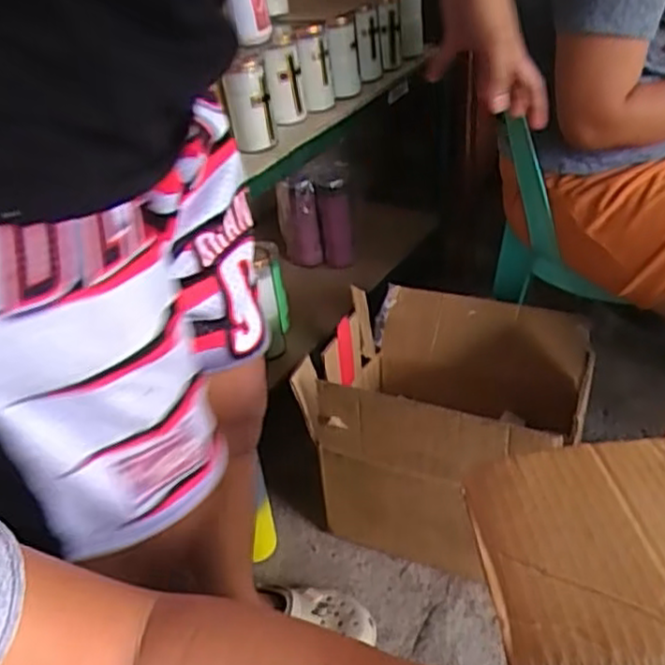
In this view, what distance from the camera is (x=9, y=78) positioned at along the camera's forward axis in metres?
0.332

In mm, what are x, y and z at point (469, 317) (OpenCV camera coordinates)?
(249, -28, 1268)

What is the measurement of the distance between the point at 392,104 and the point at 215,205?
3.094 ft

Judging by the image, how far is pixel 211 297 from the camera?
62.7 cm

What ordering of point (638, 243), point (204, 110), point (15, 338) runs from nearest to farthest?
point (15, 338) < point (204, 110) < point (638, 243)

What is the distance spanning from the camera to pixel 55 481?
43.0 centimetres

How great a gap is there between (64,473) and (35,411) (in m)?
0.051

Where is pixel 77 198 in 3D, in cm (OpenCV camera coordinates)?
(-13.2, -7.0, 36.2)

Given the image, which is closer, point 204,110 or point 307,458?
point 204,110

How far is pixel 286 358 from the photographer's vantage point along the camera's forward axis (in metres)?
1.421

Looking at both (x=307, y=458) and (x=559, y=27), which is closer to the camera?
(x=559, y=27)

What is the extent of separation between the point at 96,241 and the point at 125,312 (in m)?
0.045

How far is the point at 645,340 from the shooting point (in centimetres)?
156.3

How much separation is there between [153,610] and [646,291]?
858 mm

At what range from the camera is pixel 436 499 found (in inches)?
42.62

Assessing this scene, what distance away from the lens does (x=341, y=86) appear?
4.606 feet

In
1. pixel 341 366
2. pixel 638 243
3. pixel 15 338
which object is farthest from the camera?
pixel 341 366

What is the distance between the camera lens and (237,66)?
113.9 centimetres

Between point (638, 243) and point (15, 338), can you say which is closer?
point (15, 338)

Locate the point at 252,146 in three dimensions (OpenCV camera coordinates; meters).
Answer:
(-0.137, -0.318, 1.195)

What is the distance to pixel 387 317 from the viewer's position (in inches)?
52.88

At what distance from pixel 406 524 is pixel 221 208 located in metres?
0.724

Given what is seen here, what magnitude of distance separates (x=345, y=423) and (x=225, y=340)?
44.5 centimetres
